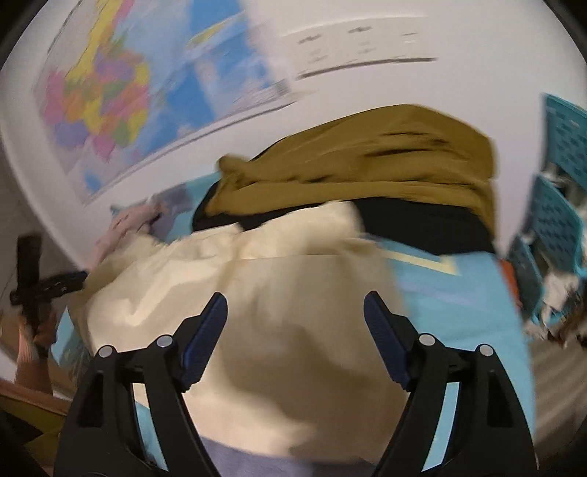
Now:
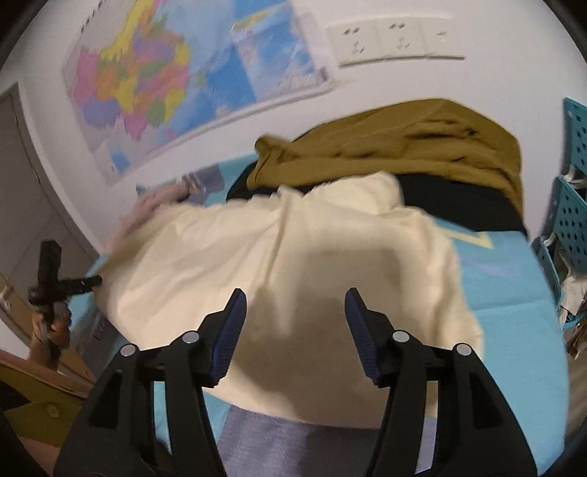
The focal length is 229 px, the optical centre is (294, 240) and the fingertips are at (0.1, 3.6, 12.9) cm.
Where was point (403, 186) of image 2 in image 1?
[362, 212]
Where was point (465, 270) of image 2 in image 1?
[424, 301]
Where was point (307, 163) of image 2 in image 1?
[264, 189]
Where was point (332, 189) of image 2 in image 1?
[284, 223]
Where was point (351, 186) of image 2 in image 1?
[304, 219]
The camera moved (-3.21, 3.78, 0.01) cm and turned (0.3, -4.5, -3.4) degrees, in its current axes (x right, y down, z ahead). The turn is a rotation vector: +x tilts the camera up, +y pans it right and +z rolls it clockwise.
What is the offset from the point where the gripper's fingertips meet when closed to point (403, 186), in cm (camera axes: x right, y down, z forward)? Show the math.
In image 1: (362, 212)
Lens distortion: too large to triangulate
Estimated depth ~ 23.9 cm
Right of the camera ~ 12.6 cm
Down from the camera ~ -6.3 cm
Offset = (right, down, depth) - fingertips = (12.6, -6.3, 23.9) - (0.1, 3.6, 12.9) = (12.5, -9.9, 11.0) cm
Would closing now pinch that exact spot? no
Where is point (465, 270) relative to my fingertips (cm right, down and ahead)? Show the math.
In image 1: (424, 301)
Lens distortion: too large to triangulate
Estimated depth ~ 17.7 cm
Right of the camera ~ 16.8 cm
Down from the camera ~ 3.0 cm
Offset = (right, down, depth) - fingertips = (16.8, 3.0, 17.7) - (0.1, 3.6, 12.9) = (16.7, -0.6, 4.8) cm
Would closing now pinch that exact spot? no
